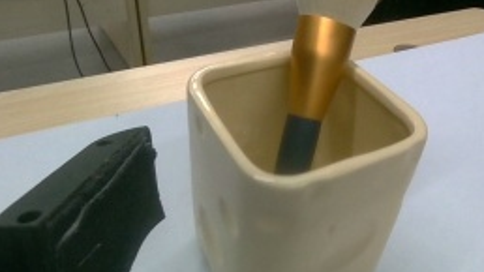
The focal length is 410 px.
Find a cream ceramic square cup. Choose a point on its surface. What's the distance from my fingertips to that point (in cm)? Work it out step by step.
Where the fingertips would meet: at (335, 143), depth: about 11.4 cm
Cream ceramic square cup: at (293, 229), depth: about 14.4 cm
Ahead = object depth - fingertip depth = 14.4 - 11.4 = 3.0 cm
Right of the fingertips: about -1.2 cm
Down from the fingertips: about 3.2 cm
Total distance = sqrt(ahead^2 + right^2 + down^2) = sqrt(3.0^2 + (-1.2)^2 + 3.2^2) = 4.5 cm
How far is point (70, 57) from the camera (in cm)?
135.5
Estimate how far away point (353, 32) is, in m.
0.19
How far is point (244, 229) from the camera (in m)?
0.15
